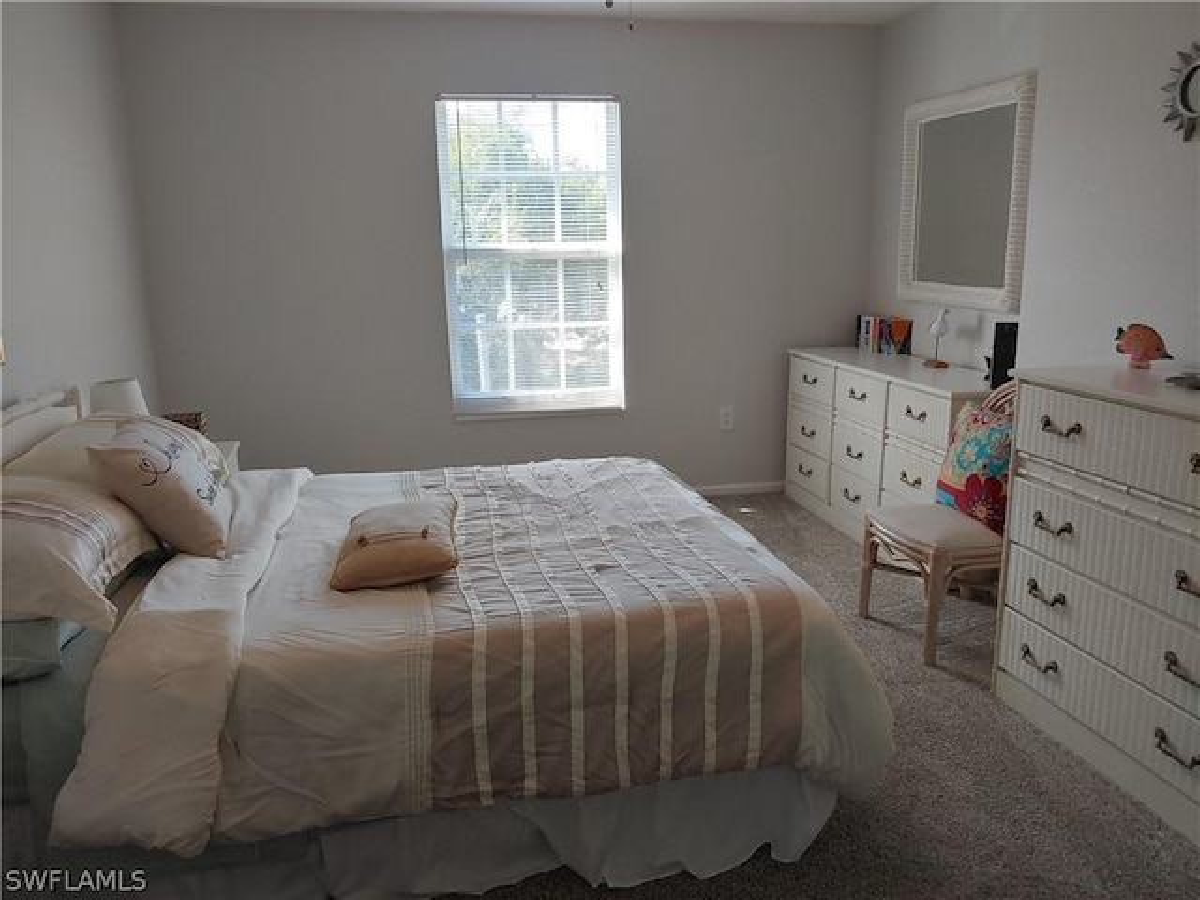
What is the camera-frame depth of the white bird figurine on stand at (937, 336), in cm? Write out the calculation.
Opposite edges: (942, 308), (941, 368)
Physical span parallel to the image plane ≈ 26.3 cm
Span in the image = √((942 − 941)² + (368 − 308)²) = 60 px
Focal length ≈ 890 px
Depth = focal length × physical span ÷ span in the image = 890 × 26.3 ÷ 60 = 390.1 cm
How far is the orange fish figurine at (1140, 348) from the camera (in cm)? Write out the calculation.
Opposite edges: (1114, 345), (1166, 345)
Physical span parallel to the image plane ≈ 14.0 cm
Span in the image = 1166 − 1114 = 52 px
Depth = focal length × physical span ÷ span in the image = 890 × 14.0 ÷ 52 = 239.6 cm
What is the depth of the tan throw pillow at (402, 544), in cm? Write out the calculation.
Opposite edges: (330, 575), (458, 553)
Physical span parallel to the image plane ≈ 29.8 cm
Span in the image = √((458 − 330)² + (575 − 553)²) = 130 px
Depth = focal length × physical span ÷ span in the image = 890 × 29.8 ÷ 130 = 204.0 cm
